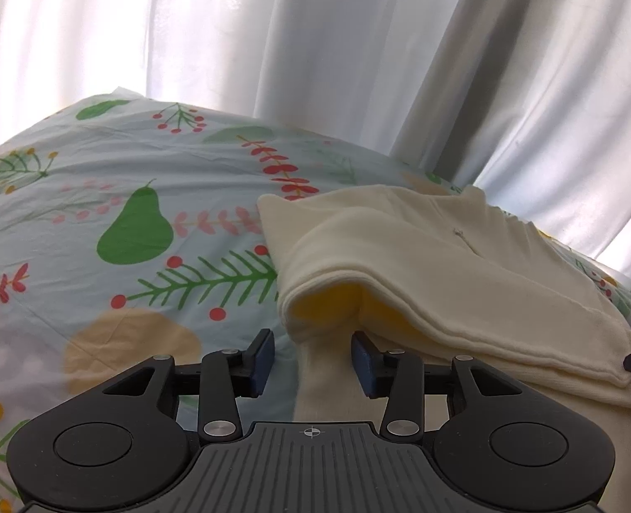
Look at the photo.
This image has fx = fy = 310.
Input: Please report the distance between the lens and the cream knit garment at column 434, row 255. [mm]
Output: ~200 millimetres
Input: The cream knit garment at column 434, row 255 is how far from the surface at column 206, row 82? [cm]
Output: ~39.6 centimetres
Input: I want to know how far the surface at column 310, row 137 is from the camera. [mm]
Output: ~355 millimetres
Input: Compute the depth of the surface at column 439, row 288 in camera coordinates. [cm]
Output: ~18.4 centimetres
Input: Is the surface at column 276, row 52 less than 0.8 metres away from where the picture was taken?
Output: Yes
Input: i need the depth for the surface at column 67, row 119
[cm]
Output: ~30.7 centimetres
